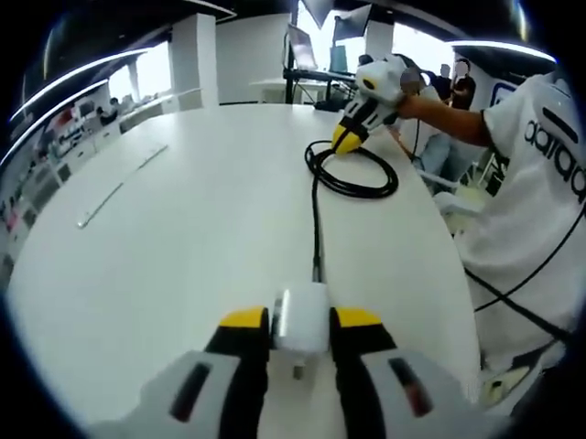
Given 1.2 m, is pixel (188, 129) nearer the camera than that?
Yep.

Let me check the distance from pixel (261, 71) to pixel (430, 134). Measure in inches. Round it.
They're about 183 in apart.

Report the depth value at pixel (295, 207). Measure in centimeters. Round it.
The depth is 23 cm.

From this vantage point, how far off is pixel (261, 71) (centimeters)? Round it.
Pixel (261, 71) sits about 366 cm away.

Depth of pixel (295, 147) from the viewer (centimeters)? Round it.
About 35 cm from the camera.

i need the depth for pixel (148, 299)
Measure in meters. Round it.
I'd estimate 0.13 m.

